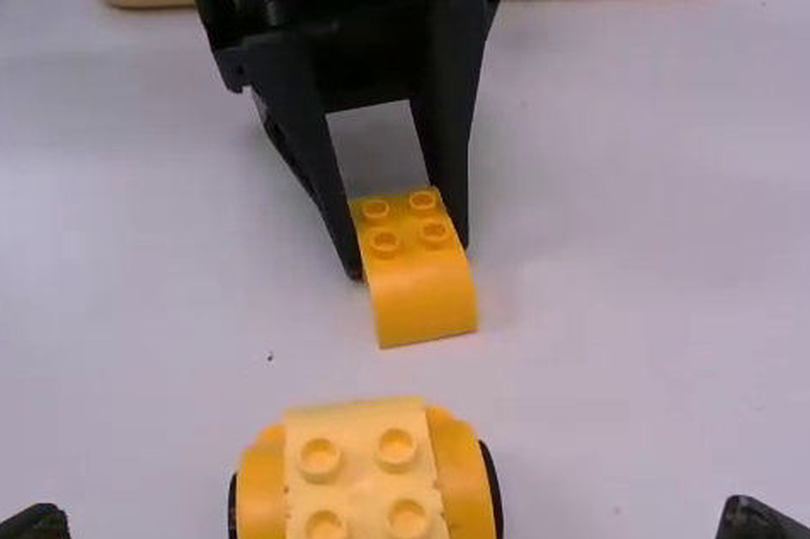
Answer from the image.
Can you estimate how wide the studded yellow block at pixel (416,269) actually is?

about 3 cm

When you look at this photo, can you tell me which of the two, the studded yellow block at pixel (416,269) or the black wheel at pixel (499,519), is positioned farther away from the camera that took it?

the studded yellow block

From the camera, how far is the toy car at pixel (368,527)?

about 13 cm

